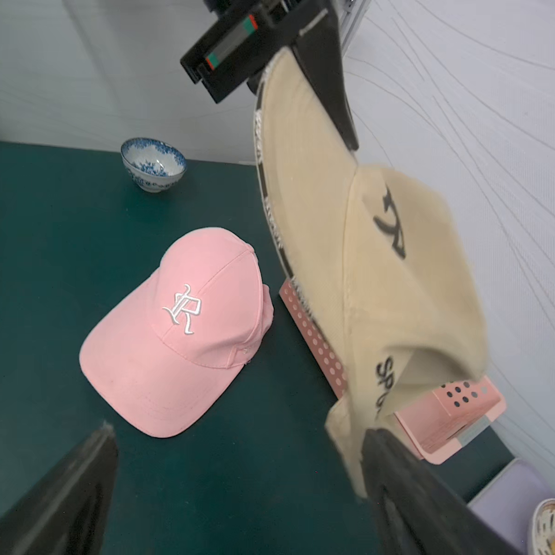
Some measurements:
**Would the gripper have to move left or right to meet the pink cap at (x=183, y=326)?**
left

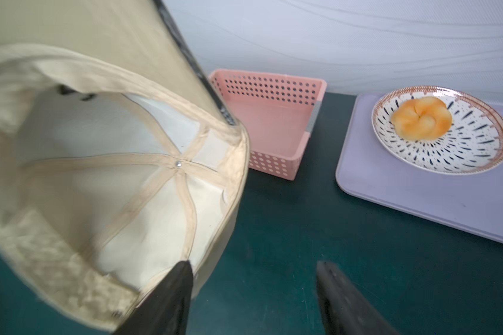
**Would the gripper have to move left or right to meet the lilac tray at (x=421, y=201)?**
right

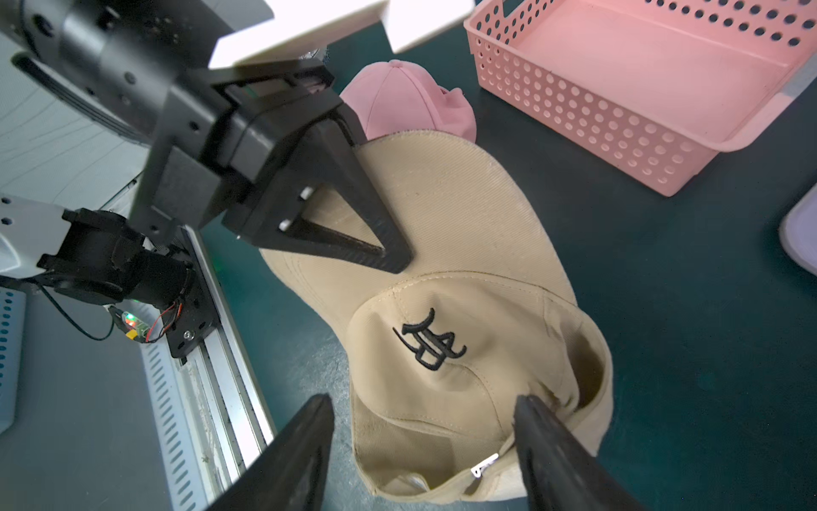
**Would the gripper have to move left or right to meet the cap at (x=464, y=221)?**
right

